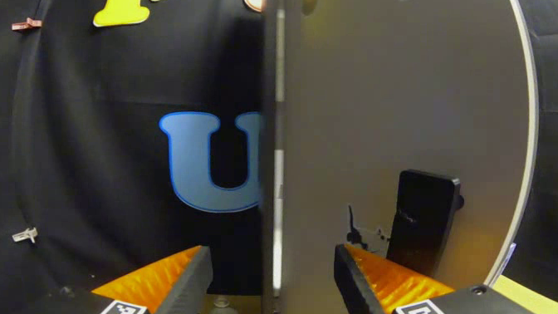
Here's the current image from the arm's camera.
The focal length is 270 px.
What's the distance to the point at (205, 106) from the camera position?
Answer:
It's 65.0 cm away.
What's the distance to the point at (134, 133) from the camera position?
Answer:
It's 62.2 cm away.
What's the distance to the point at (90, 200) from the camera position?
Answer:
It's 61.0 cm away.
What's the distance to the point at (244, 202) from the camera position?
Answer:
It's 70.0 cm away.
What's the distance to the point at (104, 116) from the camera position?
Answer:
It's 59.5 cm away.
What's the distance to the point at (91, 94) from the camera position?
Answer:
It's 57.6 cm away.
